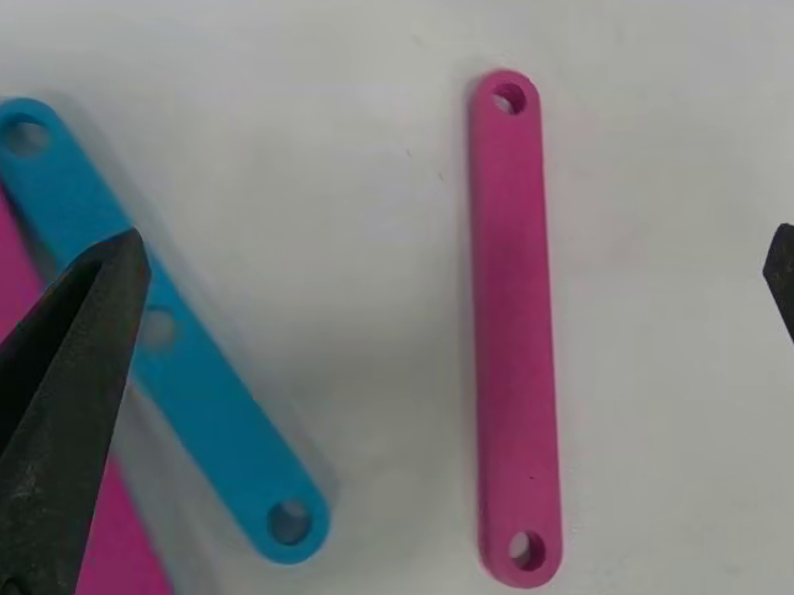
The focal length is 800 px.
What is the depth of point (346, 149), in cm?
20.1
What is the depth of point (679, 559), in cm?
20.1
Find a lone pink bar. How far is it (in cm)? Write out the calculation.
Location: (514, 328)
Edge pixels: (506, 70), (522, 587)
Apparent span = sqrt((522 - 506)^2 + (587 - 70)^2) = 517 px
Real span ≈ 12.9 cm
Depth = focal length * real span / apparent span = 800 * 12.9 / 517 = 20.0 cm
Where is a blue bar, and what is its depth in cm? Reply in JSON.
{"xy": [164, 340], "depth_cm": 17.4}
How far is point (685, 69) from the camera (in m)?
0.237
